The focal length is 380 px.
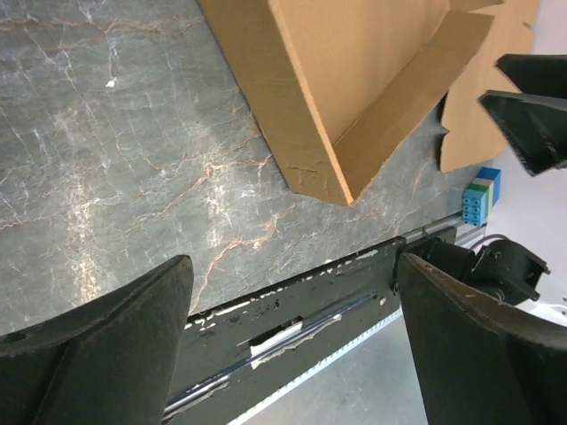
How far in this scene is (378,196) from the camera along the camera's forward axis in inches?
17.41

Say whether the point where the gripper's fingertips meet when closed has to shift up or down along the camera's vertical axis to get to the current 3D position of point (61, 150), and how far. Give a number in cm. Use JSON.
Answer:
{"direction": "up", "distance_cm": 5.1}

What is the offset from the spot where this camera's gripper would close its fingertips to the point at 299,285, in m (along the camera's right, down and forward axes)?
(0.012, 0.052, 0.224)

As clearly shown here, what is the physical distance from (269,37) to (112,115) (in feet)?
0.316

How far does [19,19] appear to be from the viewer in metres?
0.175

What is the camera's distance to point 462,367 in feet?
0.288

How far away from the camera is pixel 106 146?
21.4 centimetres

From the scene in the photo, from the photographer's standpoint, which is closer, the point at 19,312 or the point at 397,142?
the point at 19,312

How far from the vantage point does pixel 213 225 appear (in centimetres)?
28.0

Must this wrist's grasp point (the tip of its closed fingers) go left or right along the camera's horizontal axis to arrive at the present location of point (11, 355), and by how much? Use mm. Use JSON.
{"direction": "left", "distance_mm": 46}

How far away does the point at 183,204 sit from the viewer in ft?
0.848

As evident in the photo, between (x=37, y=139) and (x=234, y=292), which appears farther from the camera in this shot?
(x=234, y=292)

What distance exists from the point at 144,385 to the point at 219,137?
188 mm

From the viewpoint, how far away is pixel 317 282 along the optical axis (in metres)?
0.394

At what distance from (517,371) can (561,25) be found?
0.847 m

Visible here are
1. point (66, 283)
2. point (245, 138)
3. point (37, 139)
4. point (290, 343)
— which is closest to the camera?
point (37, 139)

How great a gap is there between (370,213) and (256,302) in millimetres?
179

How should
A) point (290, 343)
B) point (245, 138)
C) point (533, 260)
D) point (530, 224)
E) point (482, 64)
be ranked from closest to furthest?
point (245, 138) < point (290, 343) < point (533, 260) < point (482, 64) < point (530, 224)

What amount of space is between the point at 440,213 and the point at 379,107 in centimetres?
28.9

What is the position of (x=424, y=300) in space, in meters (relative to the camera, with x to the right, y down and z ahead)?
(0.043, 0.027, 0.113)

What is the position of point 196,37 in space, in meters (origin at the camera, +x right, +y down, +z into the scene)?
(-0.053, -0.107, 0.236)

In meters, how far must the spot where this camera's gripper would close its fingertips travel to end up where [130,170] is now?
0.130

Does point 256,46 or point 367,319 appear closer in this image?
point 256,46

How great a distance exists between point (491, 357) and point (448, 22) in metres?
0.459

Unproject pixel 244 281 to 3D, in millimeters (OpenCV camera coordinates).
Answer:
(-32, 57, 317)

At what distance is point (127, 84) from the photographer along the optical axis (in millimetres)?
214

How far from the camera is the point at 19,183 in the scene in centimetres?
19.0
